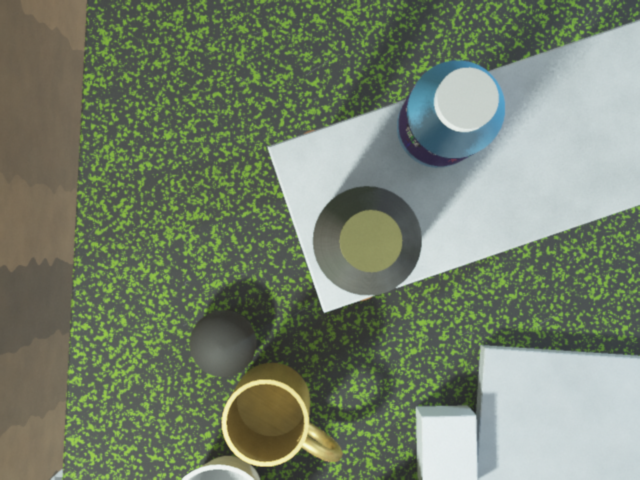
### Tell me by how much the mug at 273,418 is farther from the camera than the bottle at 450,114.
Compared with the bottle at 450,114, the mug at 273,418 is farther from the lens by 16.3 inches.

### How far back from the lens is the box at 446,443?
Relative to the camera, the box at 446,443 sits at a depth of 34.9 inches.

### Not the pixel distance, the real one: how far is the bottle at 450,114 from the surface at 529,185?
In the real scene, the bottle at 450,114 and the surface at 529,185 are separated by 5.9 inches, point to point.

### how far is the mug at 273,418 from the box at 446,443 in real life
The vector from the box at 446,443 to the mug at 273,418 has a length of 6.1 inches.

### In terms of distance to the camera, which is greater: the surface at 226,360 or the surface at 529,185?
Given the surface at 226,360 and the surface at 529,185, the farther one from the lens is the surface at 226,360.

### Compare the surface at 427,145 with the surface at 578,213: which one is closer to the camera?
Checking the surface at 427,145 against the surface at 578,213, the one with less depth is the surface at 427,145.

